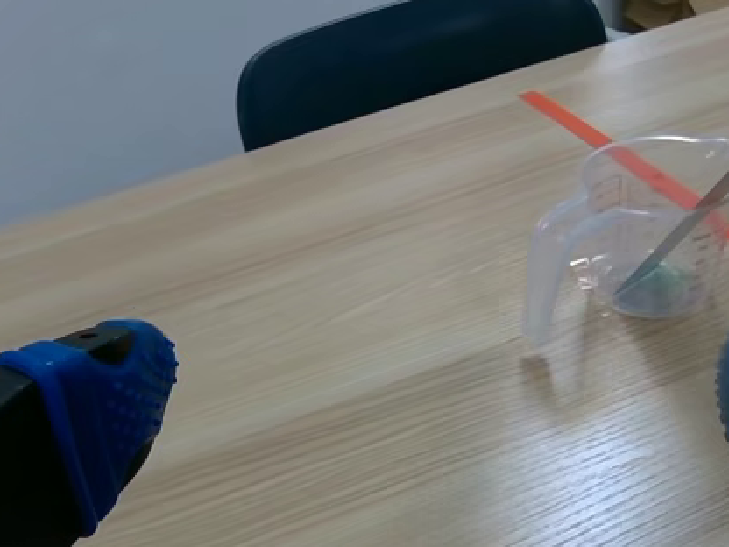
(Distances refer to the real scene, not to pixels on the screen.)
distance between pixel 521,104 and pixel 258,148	10.9 inches
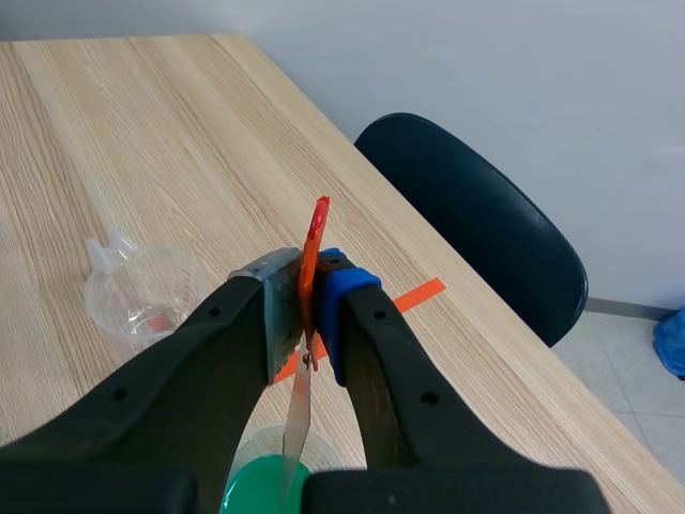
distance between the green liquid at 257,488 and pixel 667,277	67.1 inches
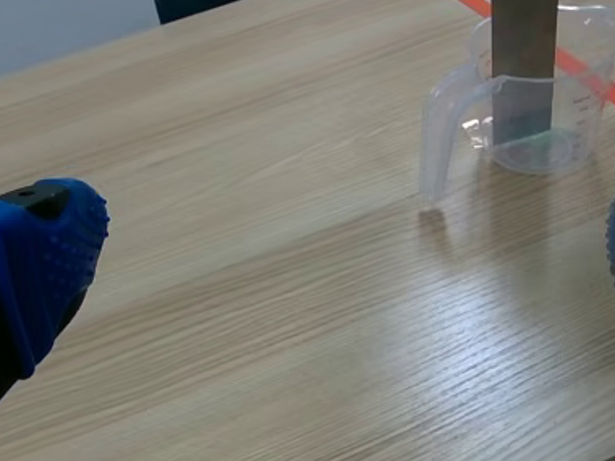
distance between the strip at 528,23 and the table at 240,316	9.8 inches
